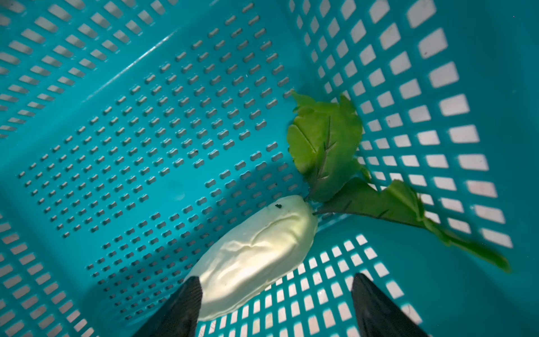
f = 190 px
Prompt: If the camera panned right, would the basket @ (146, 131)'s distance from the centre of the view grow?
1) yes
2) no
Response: 1) yes

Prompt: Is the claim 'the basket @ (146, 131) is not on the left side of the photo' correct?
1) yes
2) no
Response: 2) no

